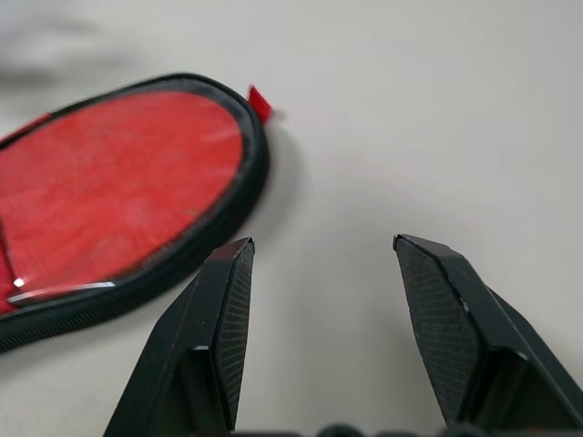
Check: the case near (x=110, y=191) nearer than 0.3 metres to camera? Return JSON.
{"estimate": true}
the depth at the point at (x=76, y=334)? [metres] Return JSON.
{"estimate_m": 0.163}
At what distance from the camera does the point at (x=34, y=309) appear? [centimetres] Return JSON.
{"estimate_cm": 15.5}
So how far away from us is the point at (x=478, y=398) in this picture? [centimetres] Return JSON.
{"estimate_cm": 6.3}
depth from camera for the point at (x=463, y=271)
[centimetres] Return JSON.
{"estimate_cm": 7.2}
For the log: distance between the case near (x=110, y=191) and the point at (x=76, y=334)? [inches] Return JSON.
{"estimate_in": 3.1}
